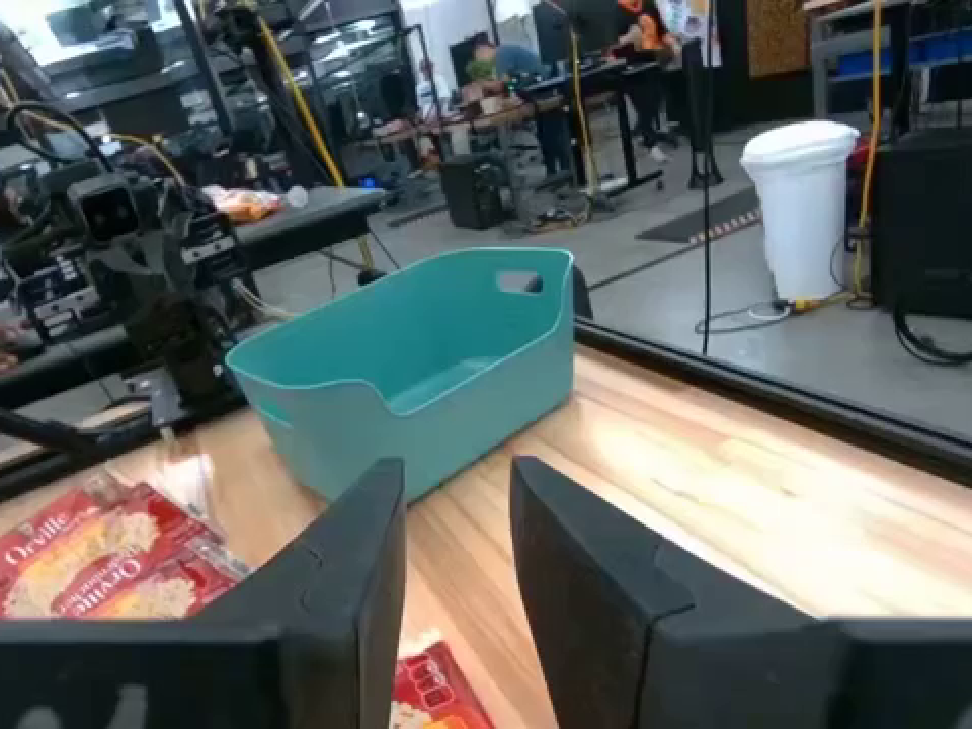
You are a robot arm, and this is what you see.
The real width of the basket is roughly 25.7 cm.
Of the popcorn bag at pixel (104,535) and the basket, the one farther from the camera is the basket.
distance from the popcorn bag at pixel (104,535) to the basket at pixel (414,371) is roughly 31.0 cm
